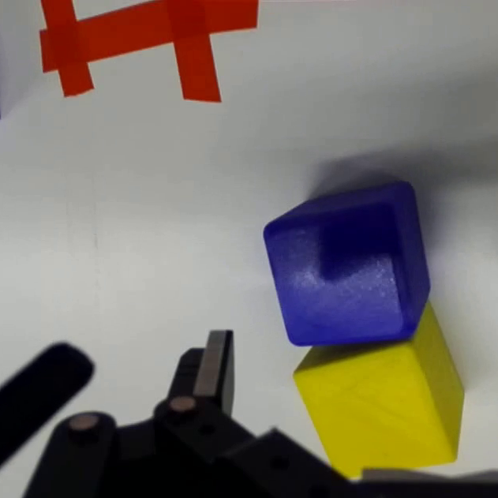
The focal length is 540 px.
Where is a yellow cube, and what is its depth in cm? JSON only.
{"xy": [380, 411], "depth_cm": 20.1}
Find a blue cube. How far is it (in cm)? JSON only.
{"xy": [341, 275], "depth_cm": 18.7}
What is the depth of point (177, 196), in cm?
26.3
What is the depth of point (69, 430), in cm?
10.6
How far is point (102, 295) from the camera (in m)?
0.301
